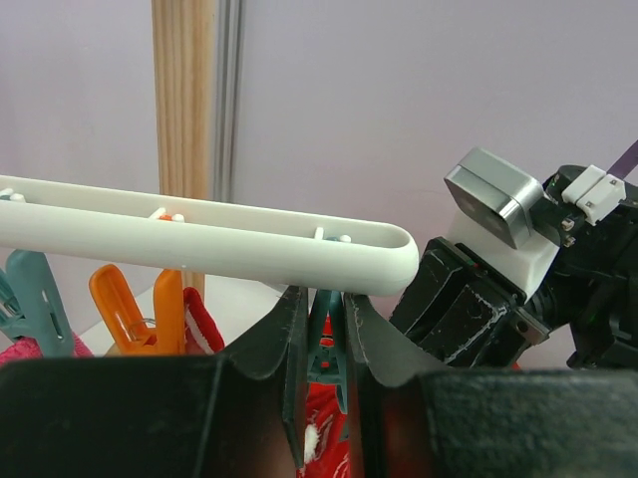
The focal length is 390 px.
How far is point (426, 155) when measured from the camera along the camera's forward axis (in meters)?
0.62

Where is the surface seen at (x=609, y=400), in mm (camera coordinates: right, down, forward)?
(23, 13, 31)

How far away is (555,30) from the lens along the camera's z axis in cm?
48.4

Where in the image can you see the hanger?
(200,240)

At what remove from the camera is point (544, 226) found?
0.18 m

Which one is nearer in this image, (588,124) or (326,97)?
(588,124)

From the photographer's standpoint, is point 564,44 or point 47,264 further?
point 564,44

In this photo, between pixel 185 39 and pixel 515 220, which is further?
pixel 185 39

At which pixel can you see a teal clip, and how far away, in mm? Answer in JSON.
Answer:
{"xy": [326, 349], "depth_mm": 130}

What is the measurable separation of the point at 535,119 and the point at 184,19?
467 mm

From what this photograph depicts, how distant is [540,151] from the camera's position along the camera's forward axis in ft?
1.81

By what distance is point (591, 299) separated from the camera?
237 millimetres

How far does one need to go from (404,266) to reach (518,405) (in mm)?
81

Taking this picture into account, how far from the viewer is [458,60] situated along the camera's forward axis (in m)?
0.54

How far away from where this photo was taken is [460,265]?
211 millimetres

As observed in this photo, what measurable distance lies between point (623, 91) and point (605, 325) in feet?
1.33

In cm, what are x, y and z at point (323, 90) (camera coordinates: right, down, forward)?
(-0.1, -24.7, 64.0)

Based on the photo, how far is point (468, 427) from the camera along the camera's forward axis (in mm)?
30

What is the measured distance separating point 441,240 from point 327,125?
1.591 feet
